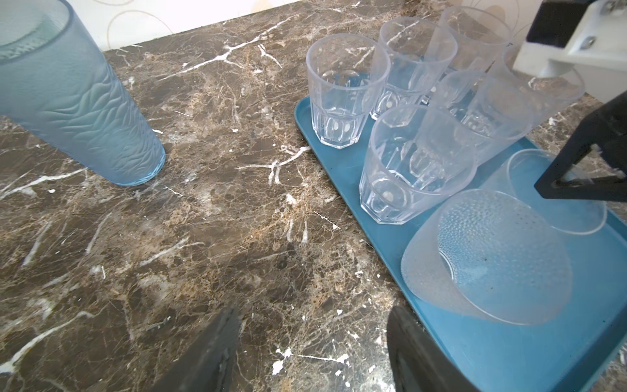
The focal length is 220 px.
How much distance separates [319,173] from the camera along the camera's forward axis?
27.2cm

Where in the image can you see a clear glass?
(543,211)

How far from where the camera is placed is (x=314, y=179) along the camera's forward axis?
268 mm

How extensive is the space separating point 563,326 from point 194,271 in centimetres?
35.7

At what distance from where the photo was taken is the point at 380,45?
0.753 feet

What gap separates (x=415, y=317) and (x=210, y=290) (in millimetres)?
196

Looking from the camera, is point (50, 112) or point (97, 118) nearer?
point (50, 112)

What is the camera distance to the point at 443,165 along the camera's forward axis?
0.676ft

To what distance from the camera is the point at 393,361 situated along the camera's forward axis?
0.290 feet

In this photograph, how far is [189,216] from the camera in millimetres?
239

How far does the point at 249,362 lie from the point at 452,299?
0.17 m

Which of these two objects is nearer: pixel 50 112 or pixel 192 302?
pixel 50 112

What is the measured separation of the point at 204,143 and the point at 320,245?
191 mm

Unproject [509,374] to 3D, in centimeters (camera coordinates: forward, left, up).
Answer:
(19.1, -17.3, -14.6)

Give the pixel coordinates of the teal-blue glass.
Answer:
[74,101]

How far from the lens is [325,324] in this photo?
0.663 feet

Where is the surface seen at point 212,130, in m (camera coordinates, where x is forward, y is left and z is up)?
(0.293, 0.131, 0.080)

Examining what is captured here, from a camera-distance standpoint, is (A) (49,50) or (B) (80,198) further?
(B) (80,198)

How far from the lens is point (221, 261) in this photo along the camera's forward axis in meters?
0.22
